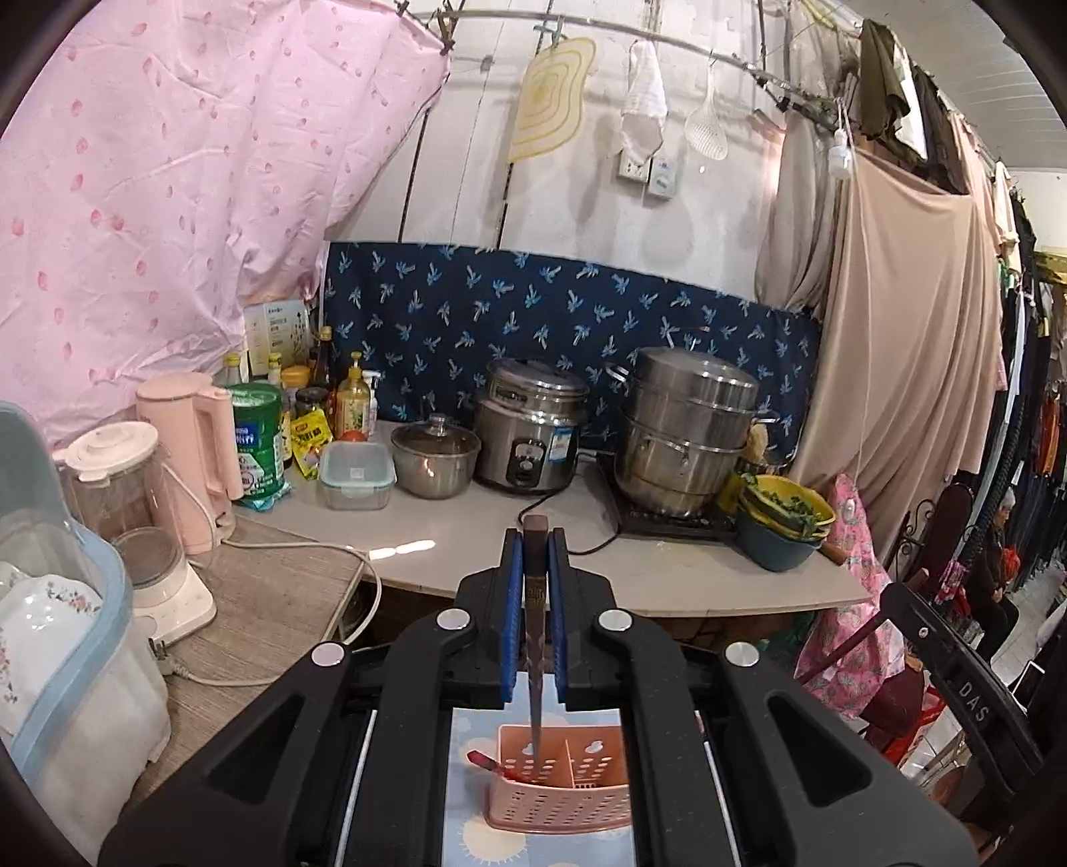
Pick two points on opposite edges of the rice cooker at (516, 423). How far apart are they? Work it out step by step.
Real span ≈ 22.1 cm
Edge pixels: (475, 418), (578, 433)
Span in pixels = √((578 − 475)² + (433 − 418)²) = 104 px
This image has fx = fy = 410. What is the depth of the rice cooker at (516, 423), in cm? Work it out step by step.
Depth = focal length × real span / span in pixels = 410 × 22.1 / 104 = 87.1 cm
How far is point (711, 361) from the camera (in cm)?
74.5
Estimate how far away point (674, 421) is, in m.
0.750
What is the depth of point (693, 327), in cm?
103.3
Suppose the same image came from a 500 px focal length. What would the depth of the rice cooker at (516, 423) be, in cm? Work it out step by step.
Depth = focal length × real span / span in pixels = 500 × 22.1 / 104 = 106.2 cm
